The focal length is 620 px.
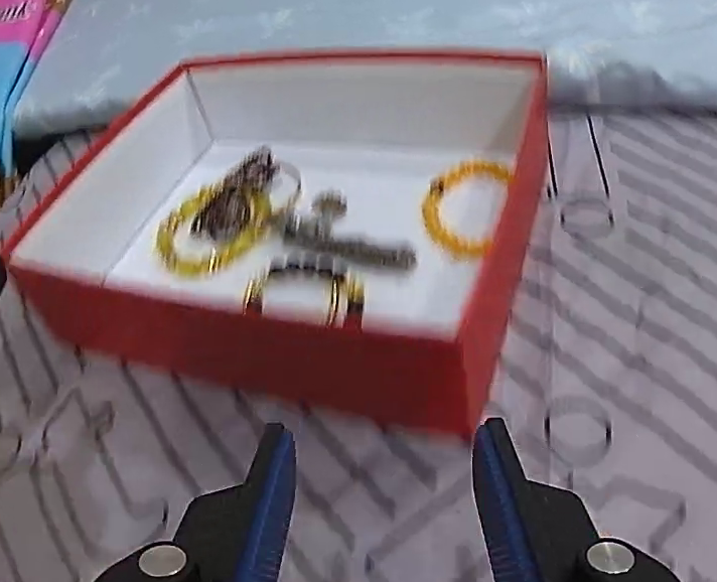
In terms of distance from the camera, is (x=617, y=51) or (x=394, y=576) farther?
(x=617, y=51)

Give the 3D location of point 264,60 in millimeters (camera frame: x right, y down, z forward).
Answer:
(-57, -136, 351)

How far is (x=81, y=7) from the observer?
607 mm

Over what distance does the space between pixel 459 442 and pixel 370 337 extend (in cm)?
6.4

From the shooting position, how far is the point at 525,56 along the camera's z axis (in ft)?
0.948

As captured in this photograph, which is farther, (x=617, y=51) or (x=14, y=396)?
(x=617, y=51)

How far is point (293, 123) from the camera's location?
0.375m

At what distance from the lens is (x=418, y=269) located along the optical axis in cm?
29.3

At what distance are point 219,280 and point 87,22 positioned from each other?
424mm

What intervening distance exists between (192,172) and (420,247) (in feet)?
0.572

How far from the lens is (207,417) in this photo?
10.21 inches

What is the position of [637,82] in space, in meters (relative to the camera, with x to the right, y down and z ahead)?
(0.163, -0.123, 0.325)

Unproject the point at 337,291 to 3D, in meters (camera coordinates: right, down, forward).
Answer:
(-0.010, 0.000, 0.289)

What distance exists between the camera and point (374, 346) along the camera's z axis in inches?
7.72

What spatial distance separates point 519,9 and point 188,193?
254 mm

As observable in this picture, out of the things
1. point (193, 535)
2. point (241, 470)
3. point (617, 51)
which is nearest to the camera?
point (193, 535)

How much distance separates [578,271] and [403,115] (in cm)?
13.8

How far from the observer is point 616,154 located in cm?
32.0

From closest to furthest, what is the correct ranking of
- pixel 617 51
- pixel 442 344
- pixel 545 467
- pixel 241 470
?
pixel 442 344
pixel 545 467
pixel 241 470
pixel 617 51

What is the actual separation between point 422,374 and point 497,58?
0.181m

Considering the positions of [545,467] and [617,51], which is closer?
[545,467]

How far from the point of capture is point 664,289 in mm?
253

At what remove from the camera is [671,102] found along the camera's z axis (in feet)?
1.068
